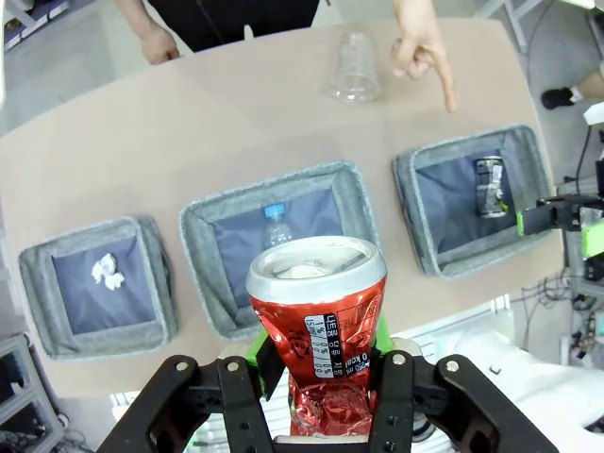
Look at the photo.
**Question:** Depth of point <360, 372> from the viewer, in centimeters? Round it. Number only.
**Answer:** 11

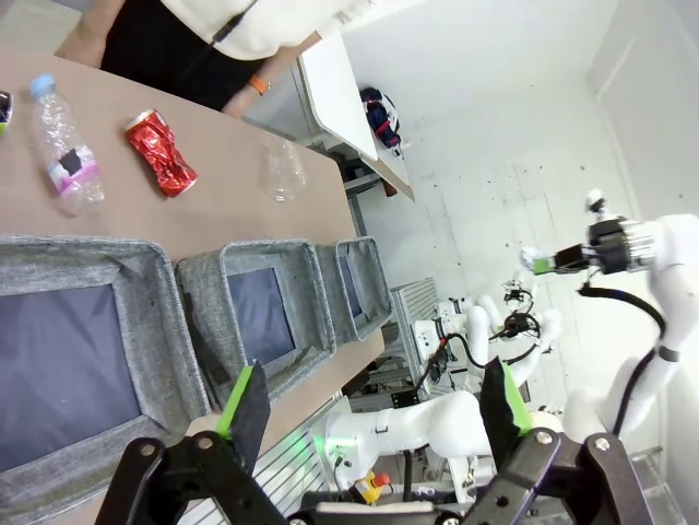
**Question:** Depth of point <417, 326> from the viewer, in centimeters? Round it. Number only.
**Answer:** 207

